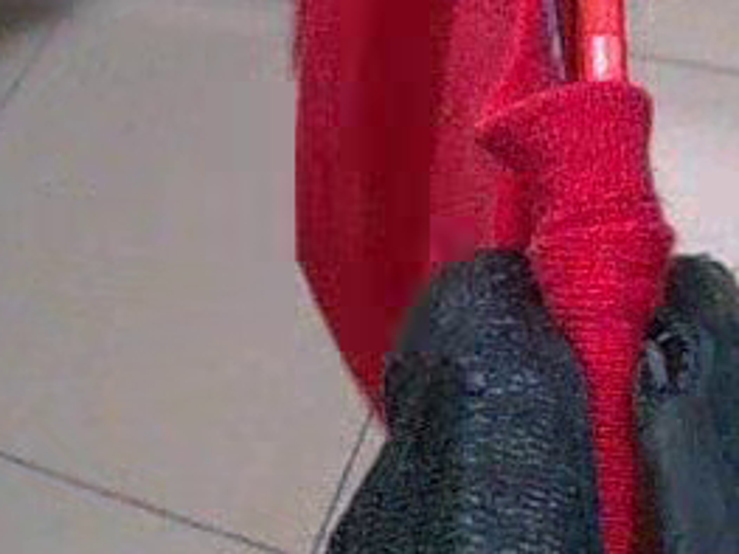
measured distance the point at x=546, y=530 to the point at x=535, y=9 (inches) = 1.9
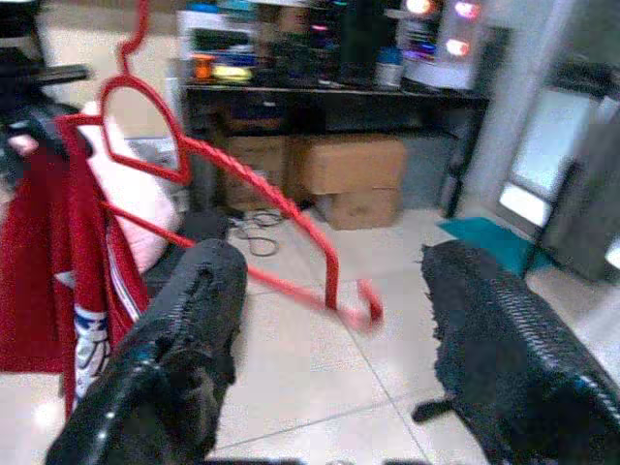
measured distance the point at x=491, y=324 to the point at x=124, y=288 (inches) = 13.0
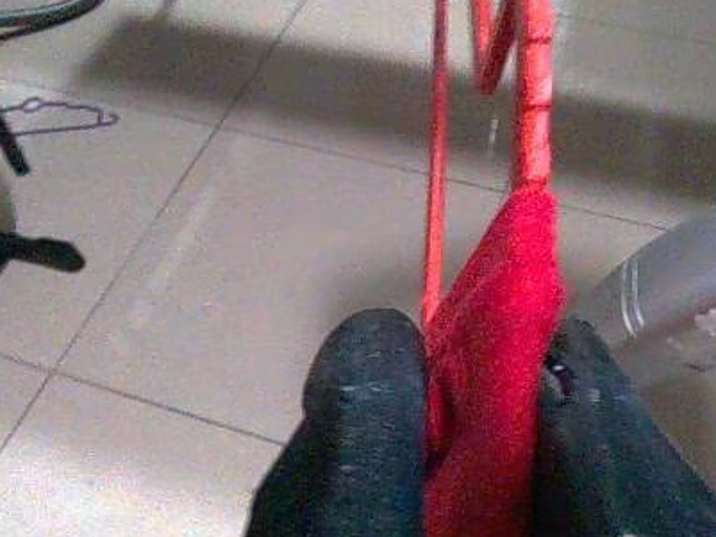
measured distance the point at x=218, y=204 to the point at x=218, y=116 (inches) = 7.7
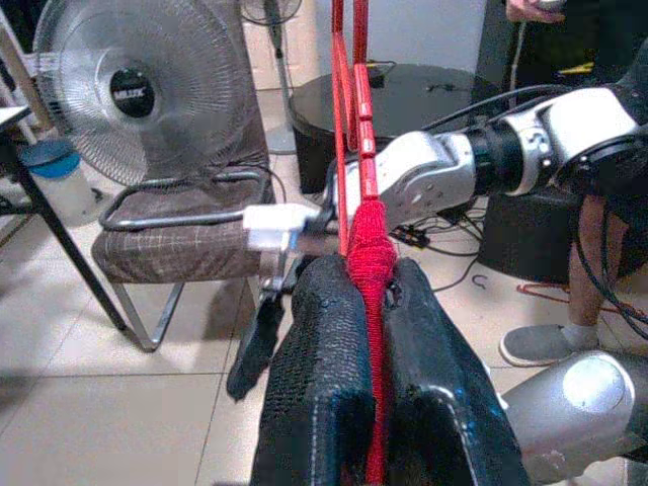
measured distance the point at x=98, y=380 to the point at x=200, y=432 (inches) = 14.5
